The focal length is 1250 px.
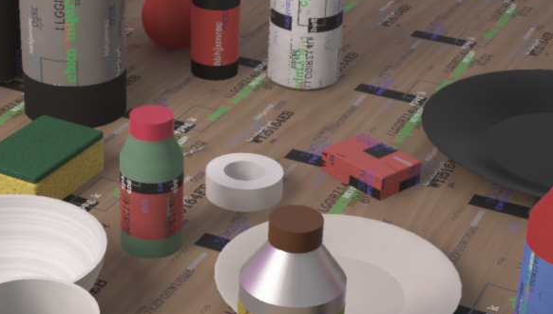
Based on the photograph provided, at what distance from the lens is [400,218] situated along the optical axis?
93.3 cm

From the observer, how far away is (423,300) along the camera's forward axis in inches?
32.26

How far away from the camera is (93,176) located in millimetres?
963

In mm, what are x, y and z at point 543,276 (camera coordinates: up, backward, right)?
(-68, -721, 152)

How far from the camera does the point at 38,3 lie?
3.261ft

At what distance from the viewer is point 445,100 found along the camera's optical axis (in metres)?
1.08

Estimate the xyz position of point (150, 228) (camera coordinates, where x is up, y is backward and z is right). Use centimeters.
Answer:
(-4.9, -85.5, -8.6)

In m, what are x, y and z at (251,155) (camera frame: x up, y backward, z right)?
(0.001, -0.971, -0.020)

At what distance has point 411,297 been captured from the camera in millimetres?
828

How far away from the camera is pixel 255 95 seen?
1.12m

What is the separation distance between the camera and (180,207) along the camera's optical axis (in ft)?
2.83

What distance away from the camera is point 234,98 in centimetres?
111.0
